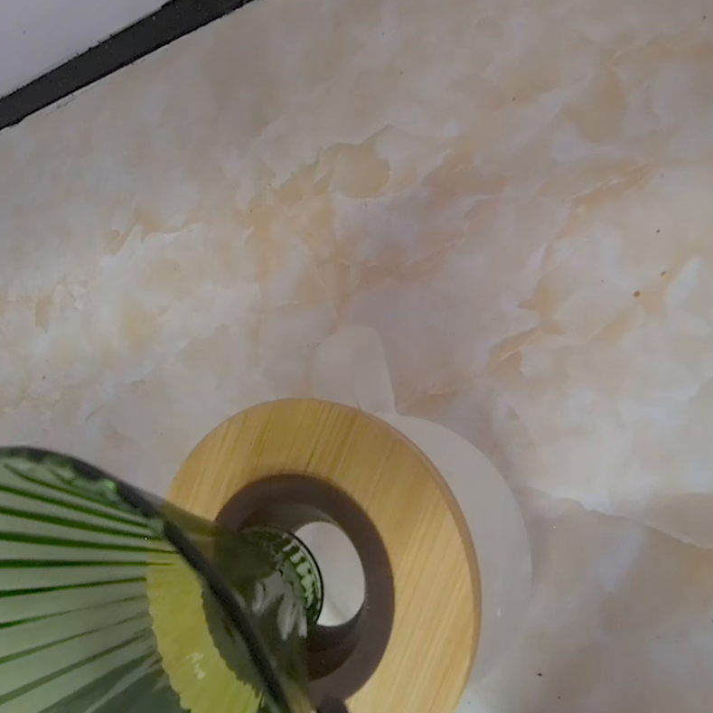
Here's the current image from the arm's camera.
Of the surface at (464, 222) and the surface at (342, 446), the surface at (342, 446) is higher.
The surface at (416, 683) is 0.097 meters above the table.
